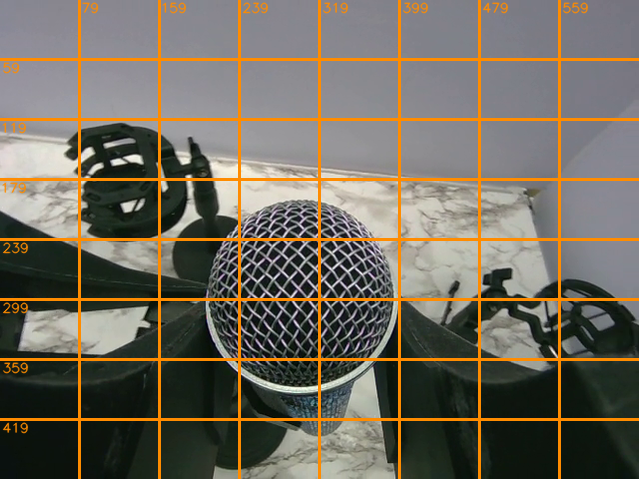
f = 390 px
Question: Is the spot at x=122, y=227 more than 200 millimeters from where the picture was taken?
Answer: yep

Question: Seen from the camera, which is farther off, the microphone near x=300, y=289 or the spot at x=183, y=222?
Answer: the spot at x=183, y=222

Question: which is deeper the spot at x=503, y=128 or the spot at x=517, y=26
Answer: the spot at x=503, y=128

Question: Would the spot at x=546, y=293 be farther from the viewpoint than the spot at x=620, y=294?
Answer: nope

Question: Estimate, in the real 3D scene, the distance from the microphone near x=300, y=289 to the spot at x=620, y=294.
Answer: 562 millimeters

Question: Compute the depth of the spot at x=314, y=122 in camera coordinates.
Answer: 545 millimeters

